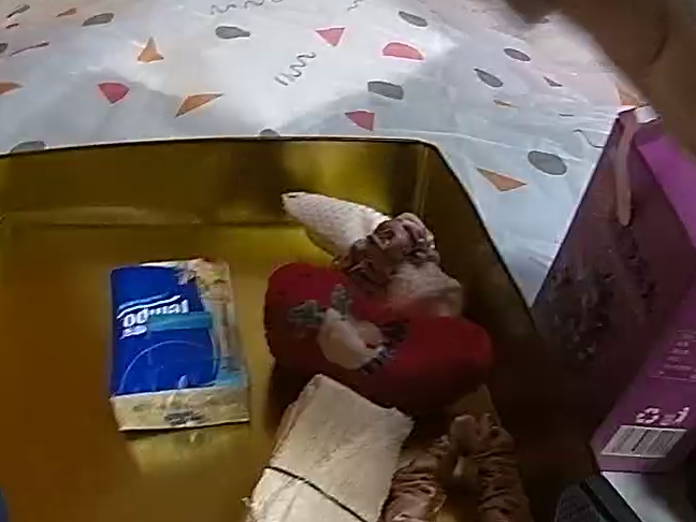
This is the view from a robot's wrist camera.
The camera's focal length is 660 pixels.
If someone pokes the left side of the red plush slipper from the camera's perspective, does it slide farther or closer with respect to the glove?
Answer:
closer
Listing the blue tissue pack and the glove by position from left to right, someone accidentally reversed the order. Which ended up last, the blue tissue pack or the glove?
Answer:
the blue tissue pack
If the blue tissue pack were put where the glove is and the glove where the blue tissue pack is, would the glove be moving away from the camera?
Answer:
yes
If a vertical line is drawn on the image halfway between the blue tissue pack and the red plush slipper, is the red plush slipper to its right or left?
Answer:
right
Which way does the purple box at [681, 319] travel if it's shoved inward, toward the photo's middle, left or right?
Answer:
left
